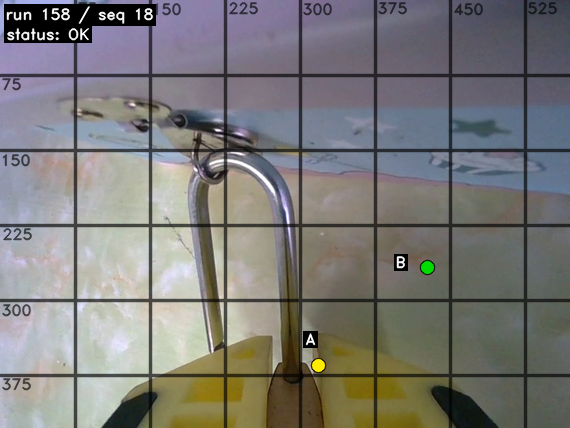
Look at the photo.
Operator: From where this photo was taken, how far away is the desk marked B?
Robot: 3.4 in
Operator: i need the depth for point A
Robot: 3.0 in
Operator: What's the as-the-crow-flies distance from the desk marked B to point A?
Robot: 1.4 in
